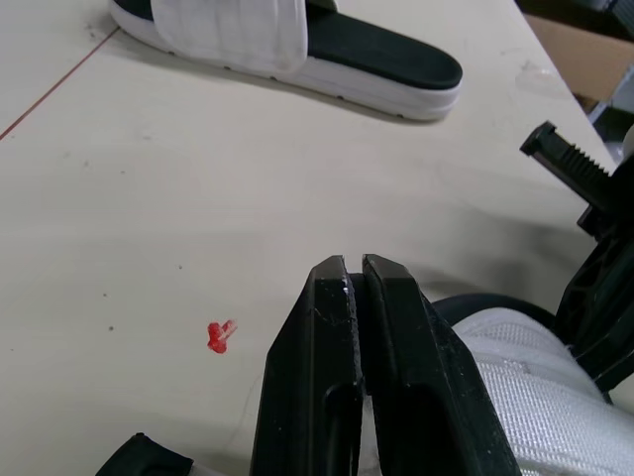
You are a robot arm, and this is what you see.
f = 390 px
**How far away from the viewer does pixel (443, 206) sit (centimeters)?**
23.8 centimeters

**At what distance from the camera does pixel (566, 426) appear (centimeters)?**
8.8 centimeters

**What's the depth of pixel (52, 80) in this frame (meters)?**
0.252 meters

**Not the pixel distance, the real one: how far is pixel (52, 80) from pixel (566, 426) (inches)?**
12.6 inches

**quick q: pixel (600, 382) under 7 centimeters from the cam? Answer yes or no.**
No

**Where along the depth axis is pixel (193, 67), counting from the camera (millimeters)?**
288 millimeters

